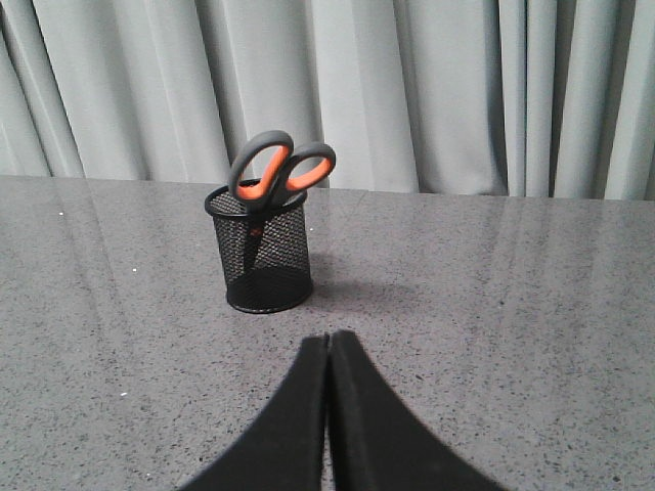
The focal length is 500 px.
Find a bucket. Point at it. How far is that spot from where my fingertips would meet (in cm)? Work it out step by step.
Where the fingertips would meet: at (334, 370), depth: about 11.7 cm
Bucket: at (260, 256), depth: about 42.1 cm
Ahead = object depth - fingertip depth = 42.1 - 11.7 = 30.4 cm
Right of the fingertips: about -6.0 cm
Down from the fingertips: about -1.4 cm
Distance = sqrt(ahead^2 + right^2 + down^2) = sqrt(30.4^2 + (-6.0)^2 + (-1.4)^2) = 31.0 cm
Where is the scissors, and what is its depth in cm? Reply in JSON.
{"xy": [278, 174], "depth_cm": 36.3}
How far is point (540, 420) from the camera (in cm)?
31.1
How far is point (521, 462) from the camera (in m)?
0.286
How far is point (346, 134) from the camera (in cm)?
68.8
